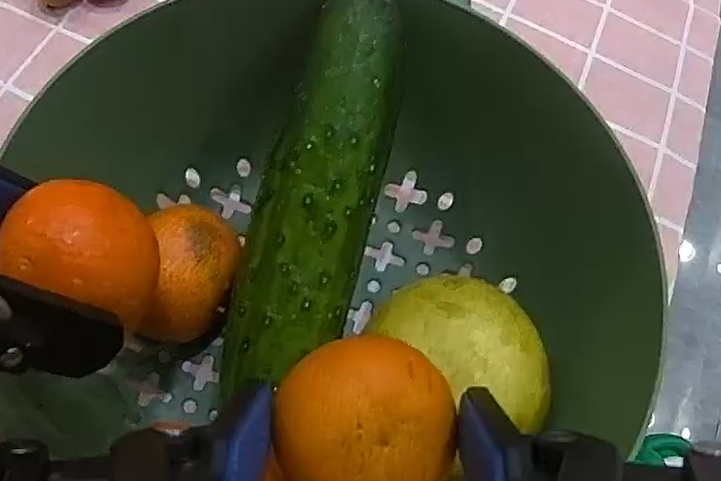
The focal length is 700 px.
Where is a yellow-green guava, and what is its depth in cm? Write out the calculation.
Position in the image: (486, 341)
Edge pixels: (402, 287), (550, 403)
Apparent size = sqrt((550 - 402)^2 + (403 - 287)^2) = 188 px
Real size ≈ 5.8 cm
Distance = focal length * real size / apparent size = 700 * 5.8 / 188 = 21.6 cm
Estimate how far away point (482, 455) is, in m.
0.114
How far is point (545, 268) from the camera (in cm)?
24.2
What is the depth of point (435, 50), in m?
0.236
